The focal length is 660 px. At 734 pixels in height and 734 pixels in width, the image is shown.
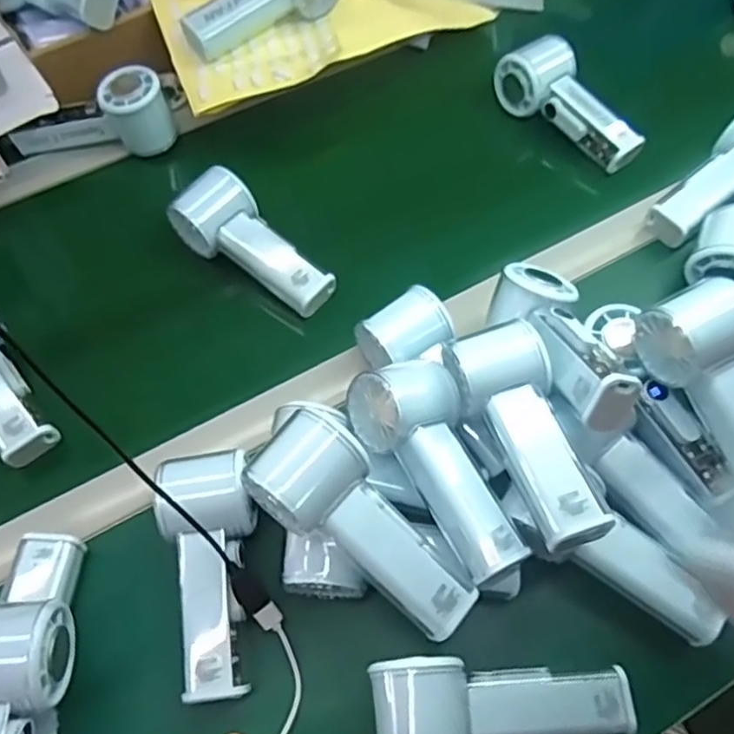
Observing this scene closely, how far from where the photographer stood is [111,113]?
605 millimetres

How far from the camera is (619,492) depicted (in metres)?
0.44

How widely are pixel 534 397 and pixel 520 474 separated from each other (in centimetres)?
5.2

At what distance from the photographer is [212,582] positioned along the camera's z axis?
1.336 feet

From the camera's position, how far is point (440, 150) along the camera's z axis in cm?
79.3

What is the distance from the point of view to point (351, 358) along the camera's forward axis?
0.52 metres

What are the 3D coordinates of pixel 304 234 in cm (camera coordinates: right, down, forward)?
(-8.3, -17.6, 88.7)

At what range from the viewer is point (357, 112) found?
807mm

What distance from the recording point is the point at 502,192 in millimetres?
775

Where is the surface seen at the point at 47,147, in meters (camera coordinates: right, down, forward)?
(-0.304, -0.208, 0.631)

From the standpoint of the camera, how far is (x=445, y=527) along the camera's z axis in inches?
15.90

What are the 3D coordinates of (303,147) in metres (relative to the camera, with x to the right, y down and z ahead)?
(-0.080, -0.275, 0.840)

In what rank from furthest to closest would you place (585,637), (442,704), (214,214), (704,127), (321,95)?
(704,127), (321,95), (214,214), (585,637), (442,704)

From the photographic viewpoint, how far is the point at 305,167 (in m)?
0.85

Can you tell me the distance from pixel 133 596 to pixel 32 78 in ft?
1.57

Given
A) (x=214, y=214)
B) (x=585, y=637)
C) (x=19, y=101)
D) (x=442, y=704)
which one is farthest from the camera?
(x=19, y=101)

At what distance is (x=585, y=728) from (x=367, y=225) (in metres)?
0.64

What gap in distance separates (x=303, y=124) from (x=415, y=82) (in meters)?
0.15

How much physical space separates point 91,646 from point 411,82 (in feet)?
2.16

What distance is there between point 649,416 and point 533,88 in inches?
14.11

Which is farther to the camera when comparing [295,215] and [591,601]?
[295,215]

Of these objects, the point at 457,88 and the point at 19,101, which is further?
the point at 457,88
